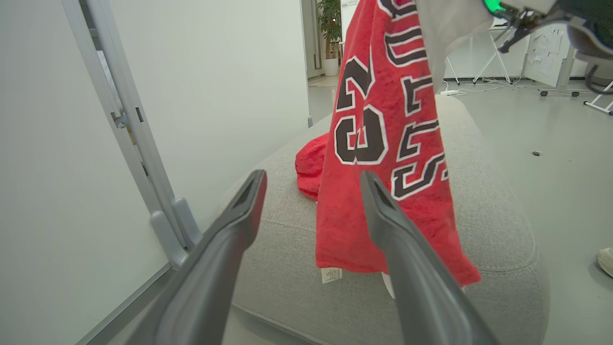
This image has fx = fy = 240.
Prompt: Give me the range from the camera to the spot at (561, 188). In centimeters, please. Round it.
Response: 93 cm

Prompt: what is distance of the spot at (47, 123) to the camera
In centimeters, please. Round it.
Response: 38 cm

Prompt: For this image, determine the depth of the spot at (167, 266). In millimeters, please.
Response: 629 mm

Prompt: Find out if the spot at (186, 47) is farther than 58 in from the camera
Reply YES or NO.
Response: NO

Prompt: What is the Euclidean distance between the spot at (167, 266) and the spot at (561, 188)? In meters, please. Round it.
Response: 1.47 m

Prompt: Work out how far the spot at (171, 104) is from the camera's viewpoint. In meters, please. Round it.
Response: 0.59 m

